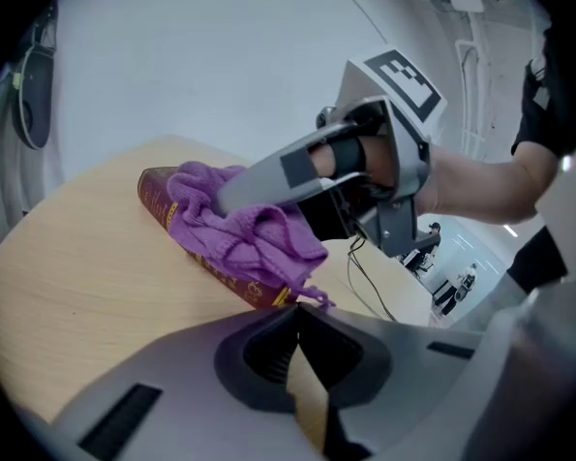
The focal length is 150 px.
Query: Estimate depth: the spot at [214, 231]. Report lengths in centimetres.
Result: 10
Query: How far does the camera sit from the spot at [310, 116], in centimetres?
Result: 78
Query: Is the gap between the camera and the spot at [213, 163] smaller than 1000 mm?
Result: yes
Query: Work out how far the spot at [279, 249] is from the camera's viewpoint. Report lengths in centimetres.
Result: 10
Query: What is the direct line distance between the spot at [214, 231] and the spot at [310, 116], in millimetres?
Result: 1006
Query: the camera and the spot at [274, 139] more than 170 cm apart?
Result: no
